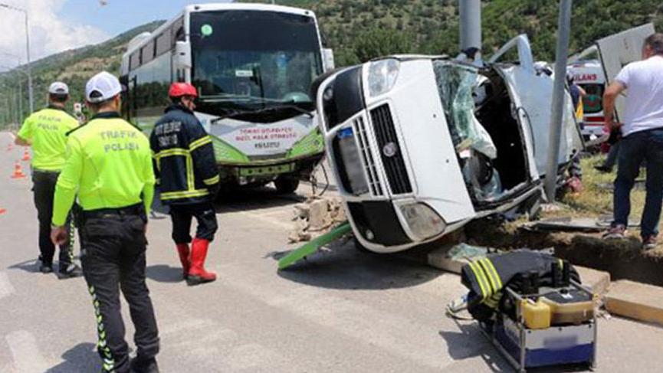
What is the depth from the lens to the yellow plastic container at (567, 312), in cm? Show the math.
Opposite edges: (539, 300), (595, 304)
Actual span parallel to the image plane: about 32.9 cm
Span in the image = sqrt((595 - 539)^2 + (304 - 300)^2) = 56 px
Focal length: about 630 px
Depth = focal length * actual span / span in the image = 630 * 32.9 / 56 = 370.1 cm
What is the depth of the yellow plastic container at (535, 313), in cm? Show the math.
Opposite edges: (520, 313), (551, 313)
Actual span parallel to the image plane: about 17.8 cm
Span in the image = 551 - 520 = 31 px
Depth = focal length * actual span / span in the image = 630 * 17.8 / 31 = 361.7 cm
